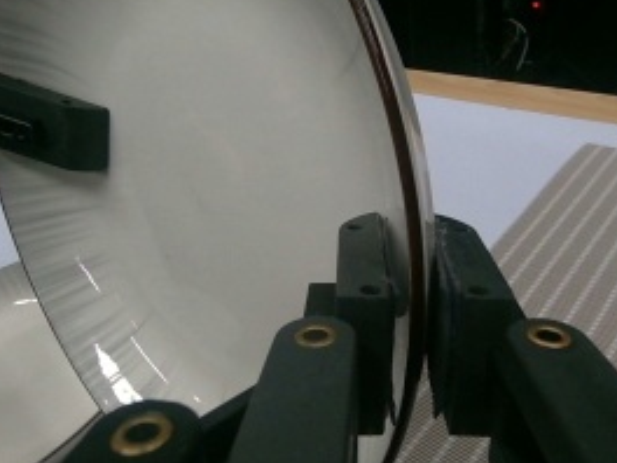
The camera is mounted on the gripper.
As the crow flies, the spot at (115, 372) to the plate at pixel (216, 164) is 92 mm.
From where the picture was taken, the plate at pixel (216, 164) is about 163 mm away.
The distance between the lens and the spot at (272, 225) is 150 mm.
